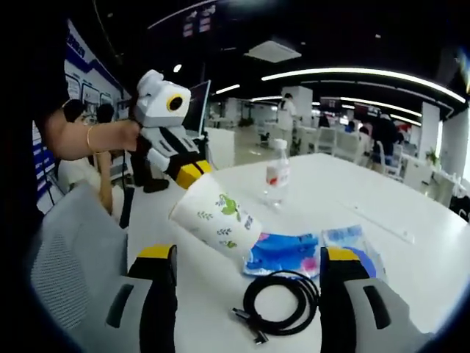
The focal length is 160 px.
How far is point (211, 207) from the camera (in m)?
0.133
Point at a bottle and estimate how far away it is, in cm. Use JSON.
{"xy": [277, 170], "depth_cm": 37.2}
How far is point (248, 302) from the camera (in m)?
0.166
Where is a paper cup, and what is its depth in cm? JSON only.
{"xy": [206, 211], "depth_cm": 13.0}
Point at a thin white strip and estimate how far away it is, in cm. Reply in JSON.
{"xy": [366, 101], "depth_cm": 365.5}
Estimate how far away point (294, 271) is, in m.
0.195
